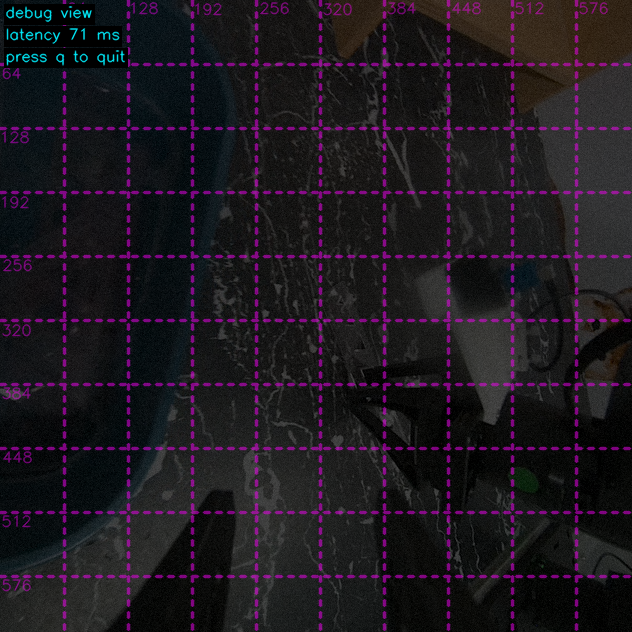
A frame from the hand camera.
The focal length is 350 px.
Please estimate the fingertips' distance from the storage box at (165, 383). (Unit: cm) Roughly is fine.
9

